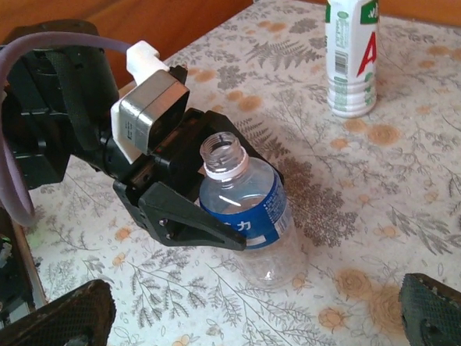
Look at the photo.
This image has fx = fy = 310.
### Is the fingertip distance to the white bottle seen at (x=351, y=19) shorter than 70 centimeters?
Yes

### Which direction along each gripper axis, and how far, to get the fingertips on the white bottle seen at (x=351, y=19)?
Right: 10.2 centimeters, up: 8.9 centimeters, forward: 29.2 centimeters

